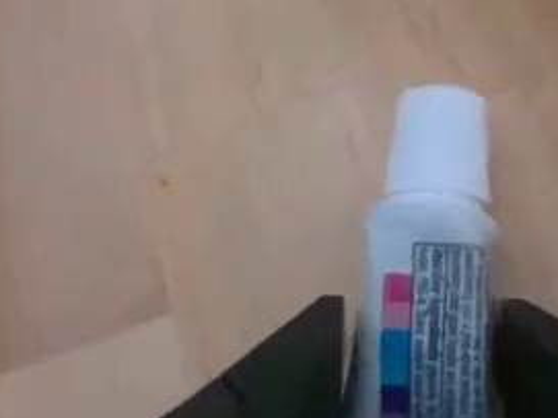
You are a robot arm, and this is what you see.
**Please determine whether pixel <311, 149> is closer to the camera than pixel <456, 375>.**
no

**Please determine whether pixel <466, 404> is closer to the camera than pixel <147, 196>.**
yes

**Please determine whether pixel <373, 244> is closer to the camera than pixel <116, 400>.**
yes

